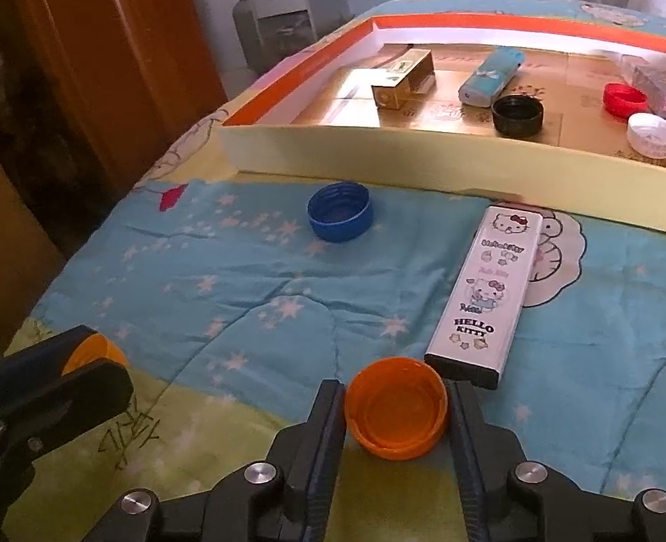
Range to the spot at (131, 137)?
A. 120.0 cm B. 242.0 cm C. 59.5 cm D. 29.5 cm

D

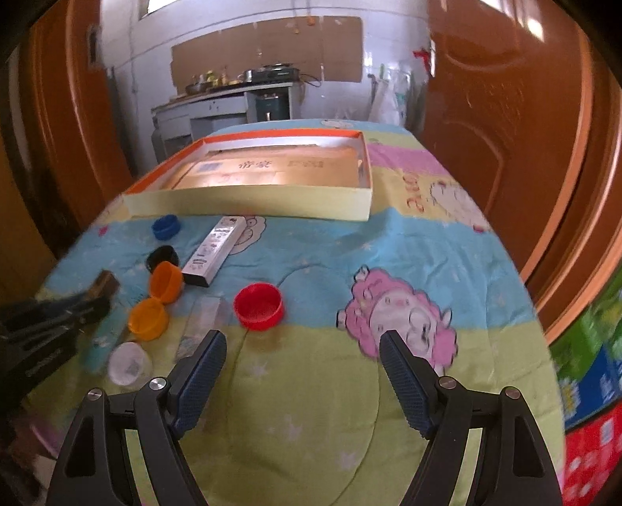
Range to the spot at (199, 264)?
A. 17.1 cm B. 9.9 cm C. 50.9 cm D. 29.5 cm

A

